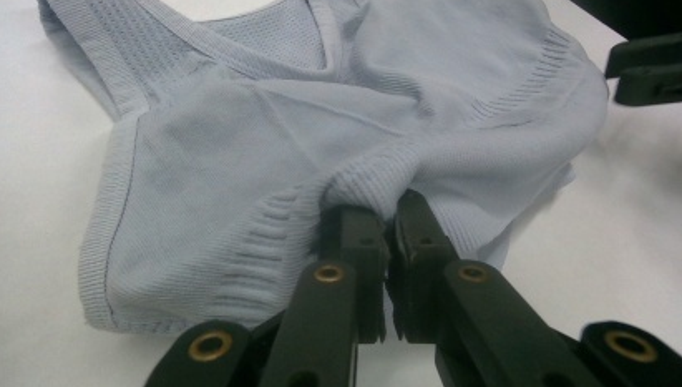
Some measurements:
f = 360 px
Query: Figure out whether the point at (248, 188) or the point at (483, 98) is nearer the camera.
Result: the point at (248, 188)
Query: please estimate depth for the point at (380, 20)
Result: ~10 inches
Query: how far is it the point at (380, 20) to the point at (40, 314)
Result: ~10 inches
